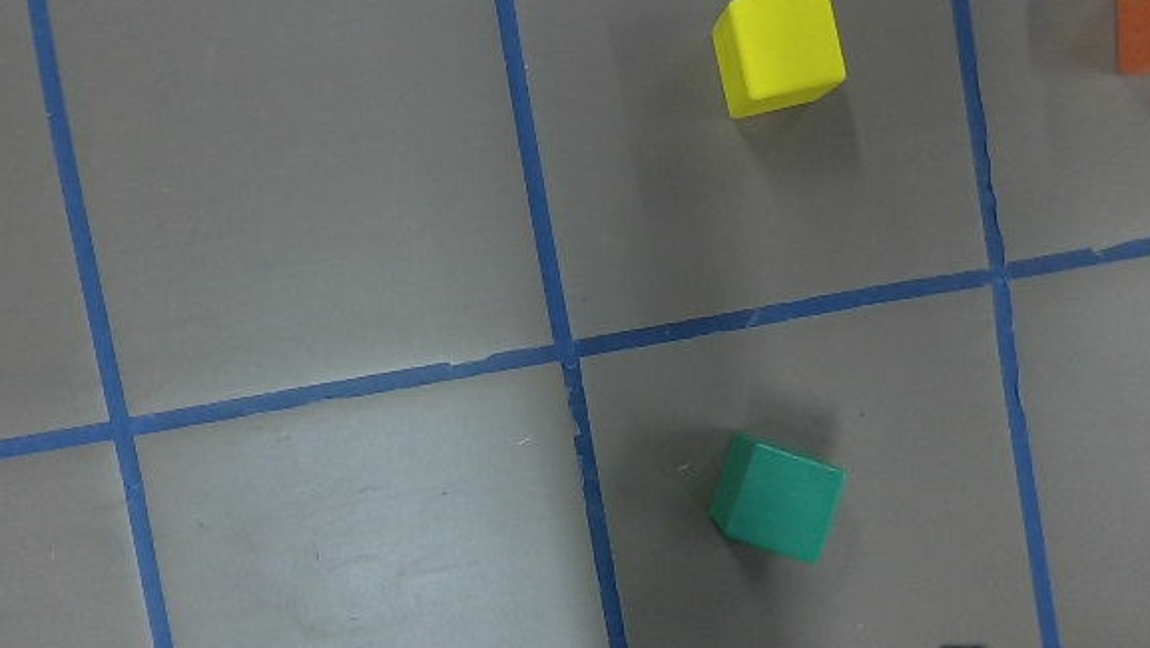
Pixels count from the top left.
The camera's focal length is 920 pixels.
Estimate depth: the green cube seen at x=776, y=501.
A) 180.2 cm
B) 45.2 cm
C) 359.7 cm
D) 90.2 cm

B

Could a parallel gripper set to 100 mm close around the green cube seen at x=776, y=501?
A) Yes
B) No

A

